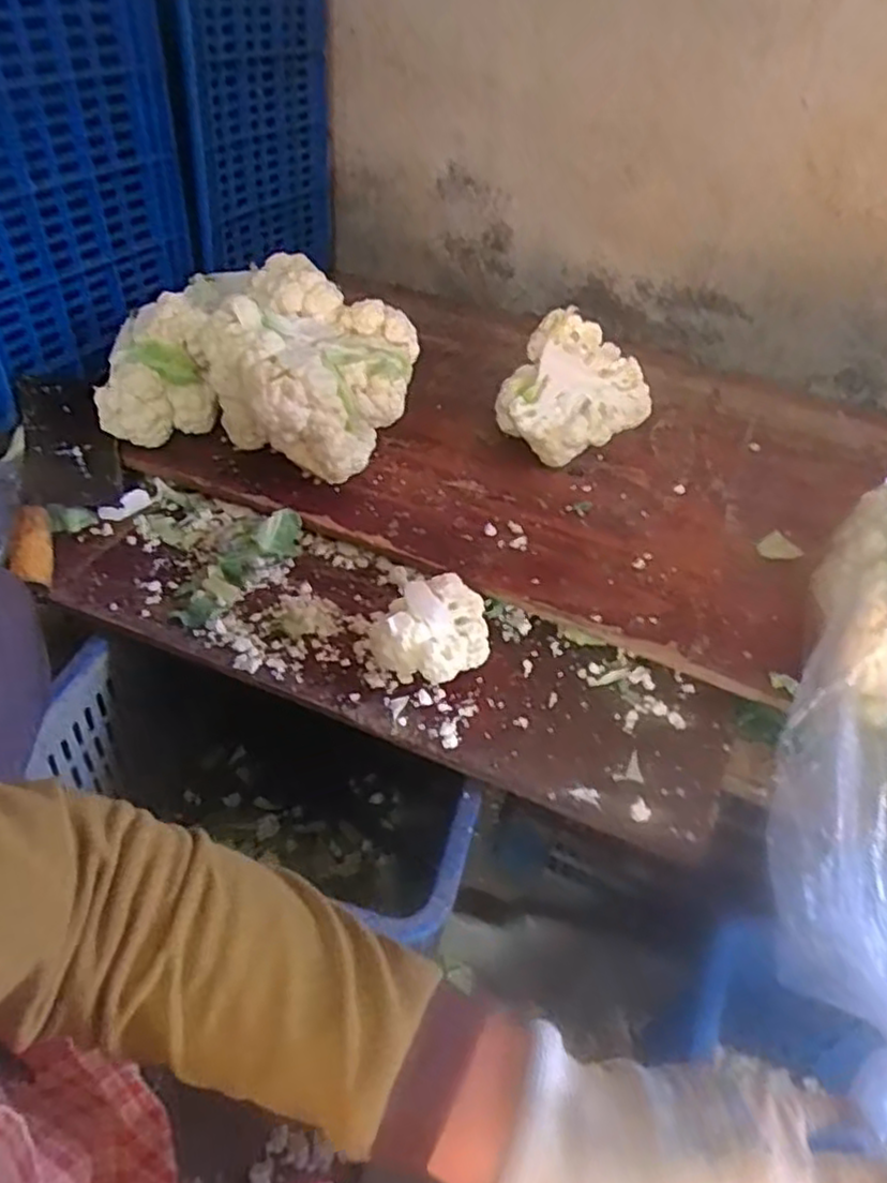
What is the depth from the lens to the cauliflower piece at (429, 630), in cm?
61.2
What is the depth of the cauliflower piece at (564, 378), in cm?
84.5
